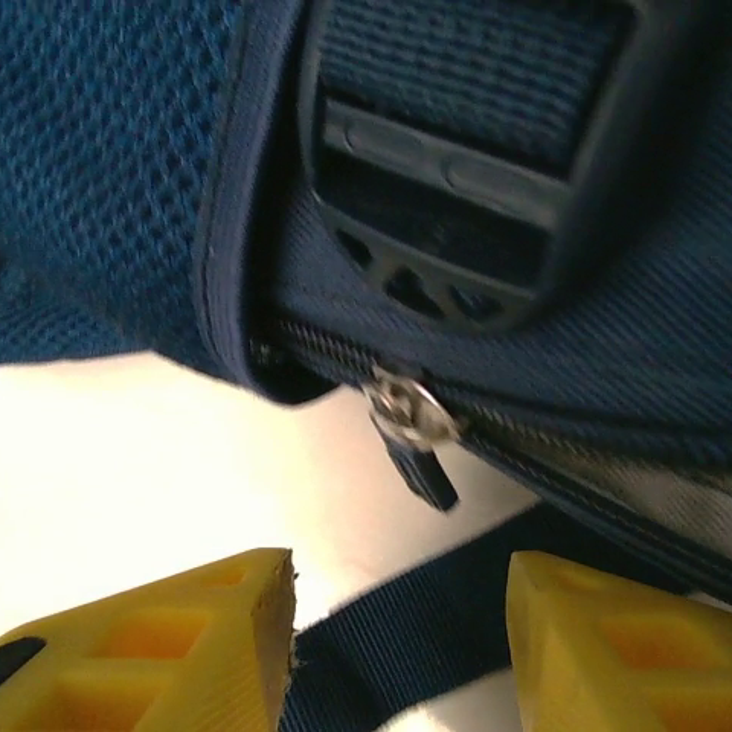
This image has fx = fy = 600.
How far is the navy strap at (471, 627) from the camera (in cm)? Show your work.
Physical span ≈ 2.3 cm
Edges: (439, 555), (492, 672)
Apparent span = sqrt((492 - 439)^2 + (672 - 555)^2) = 128 px
Distance = focal length * physical span / apparent span = 600 * 2.3 / 128 = 10.8 cm
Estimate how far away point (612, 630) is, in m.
0.070
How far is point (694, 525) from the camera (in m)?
0.067
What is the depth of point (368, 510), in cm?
12.9
